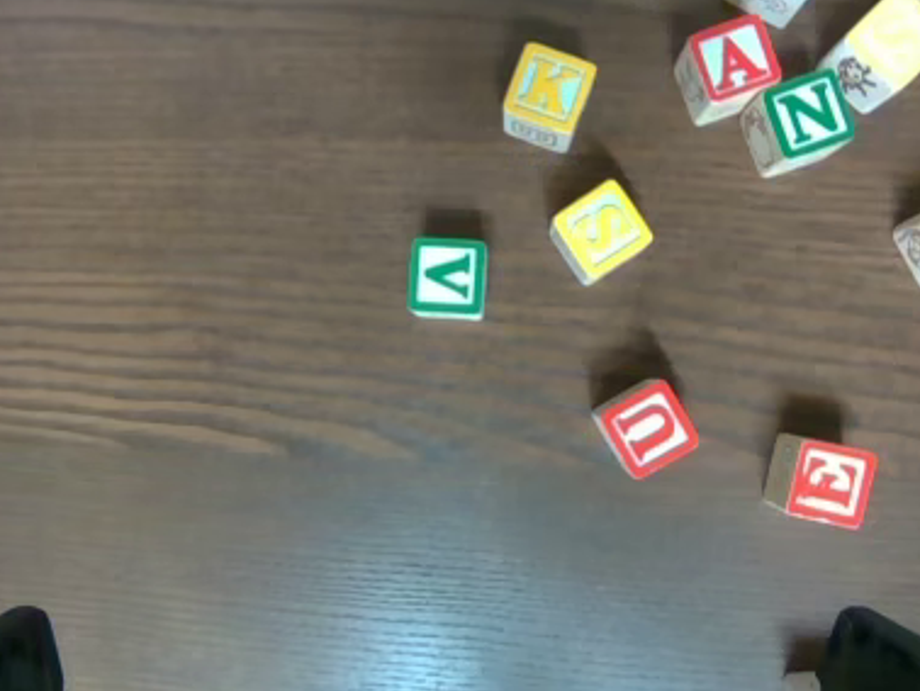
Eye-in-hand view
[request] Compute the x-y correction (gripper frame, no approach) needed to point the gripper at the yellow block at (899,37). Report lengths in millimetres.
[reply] Right: 181 mm, up: 56 mm.
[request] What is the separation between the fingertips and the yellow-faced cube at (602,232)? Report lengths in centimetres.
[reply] 24.8 cm.
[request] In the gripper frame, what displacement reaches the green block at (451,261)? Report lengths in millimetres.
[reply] Right: 8 mm, down: 28 mm, forward: 238 mm.
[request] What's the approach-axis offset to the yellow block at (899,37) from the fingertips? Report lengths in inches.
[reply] 10.3 in.
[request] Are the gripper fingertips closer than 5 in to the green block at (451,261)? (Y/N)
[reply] N.
